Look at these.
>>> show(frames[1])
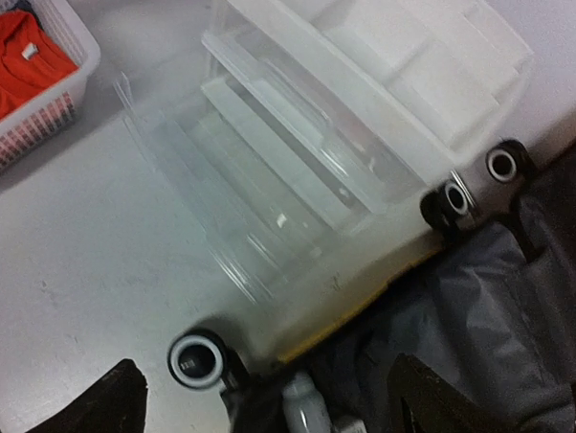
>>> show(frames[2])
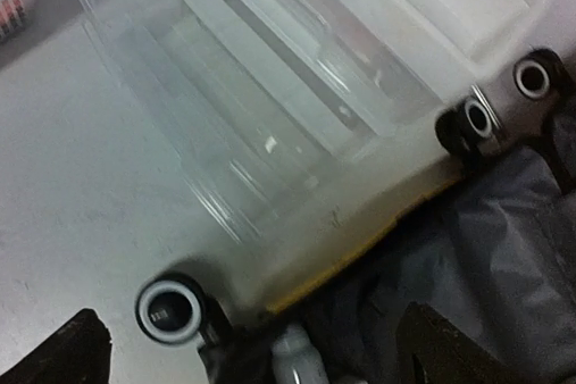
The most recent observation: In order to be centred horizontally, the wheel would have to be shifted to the right.
